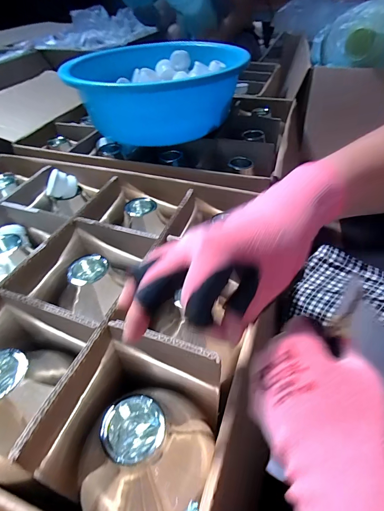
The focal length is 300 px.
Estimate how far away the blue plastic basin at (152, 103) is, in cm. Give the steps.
Opposite edges: (57, 74), (249, 61)
Actual span ≈ 41.8 cm
Apparent span = sqrt((249 - 57)^2 + (74 - 61)^2) = 192 px
Depth = focal length * actual span / apparent span = 300 * 41.8 / 192 = 65.3 cm
